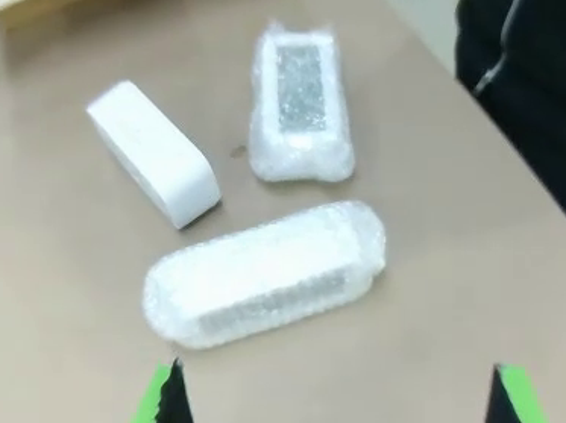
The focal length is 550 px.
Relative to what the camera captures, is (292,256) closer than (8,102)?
Yes

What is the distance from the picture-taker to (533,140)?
599 millimetres

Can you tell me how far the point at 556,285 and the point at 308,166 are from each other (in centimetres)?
23.6

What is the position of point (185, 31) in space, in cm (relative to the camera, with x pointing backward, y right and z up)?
(-61.5, -11.4, 21.0)

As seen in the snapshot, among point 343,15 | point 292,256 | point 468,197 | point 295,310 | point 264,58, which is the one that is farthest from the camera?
point 343,15

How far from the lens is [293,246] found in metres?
0.37

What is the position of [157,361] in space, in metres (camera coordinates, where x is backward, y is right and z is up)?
(-0.415, -0.100, -0.117)

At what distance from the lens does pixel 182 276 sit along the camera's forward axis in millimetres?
366

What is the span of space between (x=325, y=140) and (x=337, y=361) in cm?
17.9

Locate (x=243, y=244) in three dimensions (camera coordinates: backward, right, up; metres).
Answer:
(-0.377, -0.027, -0.023)

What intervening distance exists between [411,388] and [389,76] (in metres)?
0.32

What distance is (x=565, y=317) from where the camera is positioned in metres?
0.41

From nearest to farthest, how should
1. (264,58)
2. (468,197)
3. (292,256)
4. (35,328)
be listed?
(292,256), (35,328), (468,197), (264,58)

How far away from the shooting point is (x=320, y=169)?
1.504 feet

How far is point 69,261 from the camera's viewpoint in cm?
46.6

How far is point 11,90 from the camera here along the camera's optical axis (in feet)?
1.93

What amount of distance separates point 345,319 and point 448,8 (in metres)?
1.81

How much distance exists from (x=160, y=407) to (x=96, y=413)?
1.055 ft

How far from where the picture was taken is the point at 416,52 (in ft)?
1.89

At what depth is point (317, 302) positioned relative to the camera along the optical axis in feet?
1.34

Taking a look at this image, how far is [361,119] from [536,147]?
0.780 feet

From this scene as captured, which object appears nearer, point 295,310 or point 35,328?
point 295,310
